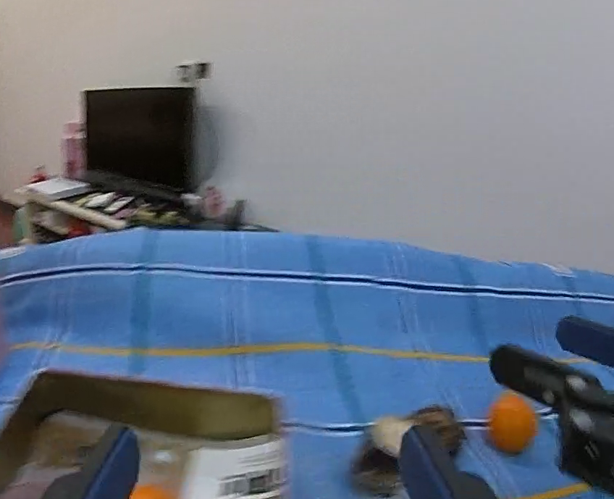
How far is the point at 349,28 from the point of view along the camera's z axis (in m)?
1.404

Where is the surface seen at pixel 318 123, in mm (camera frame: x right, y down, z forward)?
(45, -455, 1551)

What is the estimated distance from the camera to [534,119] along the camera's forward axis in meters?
1.184

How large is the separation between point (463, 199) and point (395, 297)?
1061mm

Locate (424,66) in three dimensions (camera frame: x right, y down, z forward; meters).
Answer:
(0.384, -0.601, 1.317)

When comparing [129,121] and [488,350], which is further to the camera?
[129,121]

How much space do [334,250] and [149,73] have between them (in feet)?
6.077

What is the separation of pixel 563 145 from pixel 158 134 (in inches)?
60.05

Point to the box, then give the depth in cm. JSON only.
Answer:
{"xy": [150, 400], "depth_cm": 23.2}

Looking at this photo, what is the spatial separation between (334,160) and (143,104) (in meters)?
0.882

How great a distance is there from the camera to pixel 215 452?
0.236m

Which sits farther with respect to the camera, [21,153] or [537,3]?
[21,153]

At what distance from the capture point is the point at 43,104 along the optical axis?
2407 mm

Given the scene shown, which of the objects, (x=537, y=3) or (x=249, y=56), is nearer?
(x=537, y=3)

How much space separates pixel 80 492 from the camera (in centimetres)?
7.3

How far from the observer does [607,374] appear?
1.228 feet

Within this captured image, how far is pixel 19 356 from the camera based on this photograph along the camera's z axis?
0.294m

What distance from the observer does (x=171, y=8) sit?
1.740 meters
